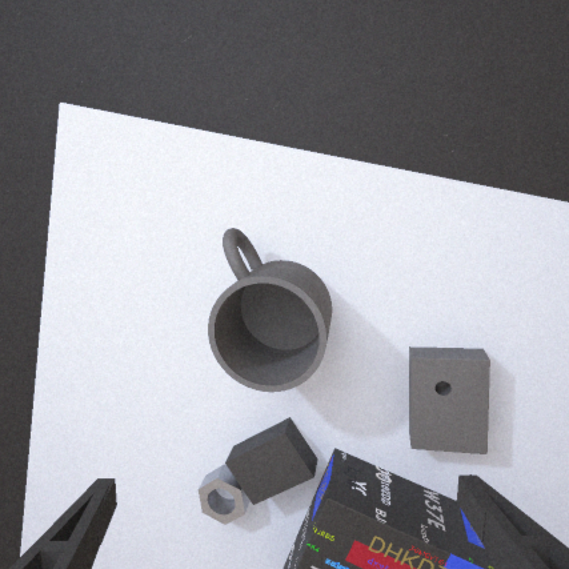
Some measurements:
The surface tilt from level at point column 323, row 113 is 0 deg.
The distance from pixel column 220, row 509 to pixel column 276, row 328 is 17.0 centimeters.
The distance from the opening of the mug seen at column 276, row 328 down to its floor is 6.3 centimeters.
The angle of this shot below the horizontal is 73 deg.
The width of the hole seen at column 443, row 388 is 1.1 centimeters.
